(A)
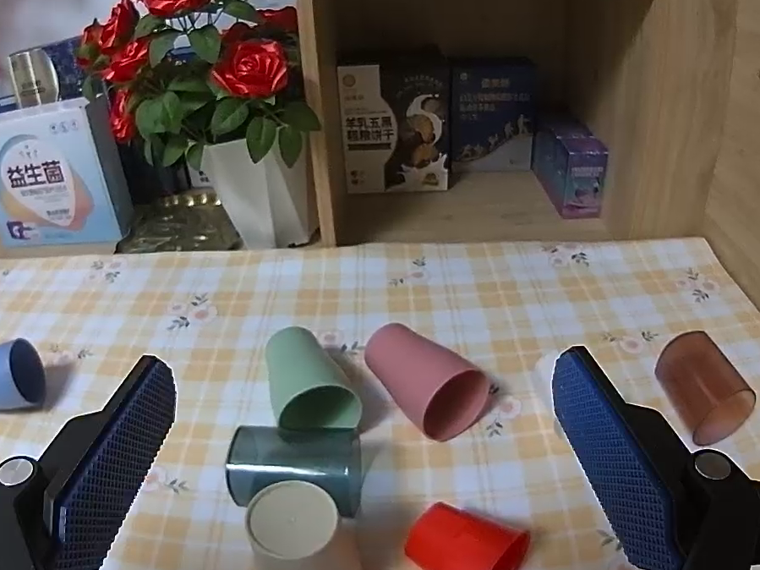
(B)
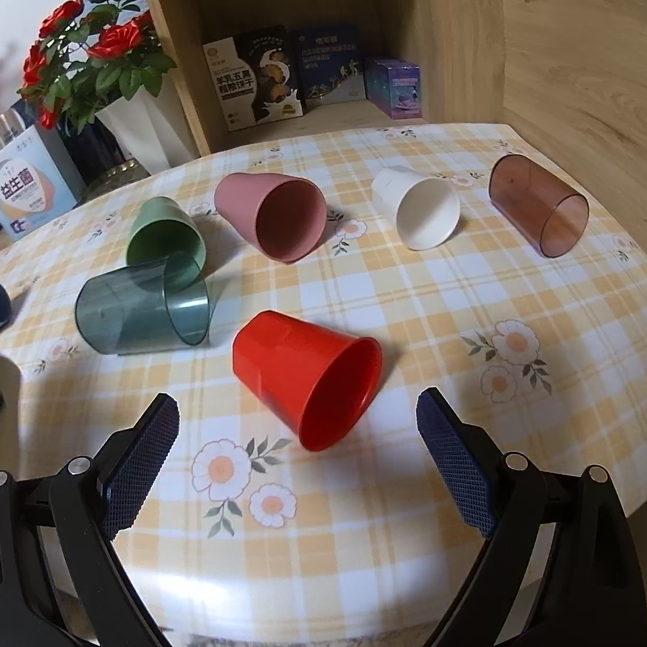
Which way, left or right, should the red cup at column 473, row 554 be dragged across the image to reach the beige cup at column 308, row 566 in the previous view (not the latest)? left
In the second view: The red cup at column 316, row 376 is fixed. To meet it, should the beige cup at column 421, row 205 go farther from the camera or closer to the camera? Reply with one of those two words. closer
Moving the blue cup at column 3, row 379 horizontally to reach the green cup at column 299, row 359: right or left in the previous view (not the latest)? right
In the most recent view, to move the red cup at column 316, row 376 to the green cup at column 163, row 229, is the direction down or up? up
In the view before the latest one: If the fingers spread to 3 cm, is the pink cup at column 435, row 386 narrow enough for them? no
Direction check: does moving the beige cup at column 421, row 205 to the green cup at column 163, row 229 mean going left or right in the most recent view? left
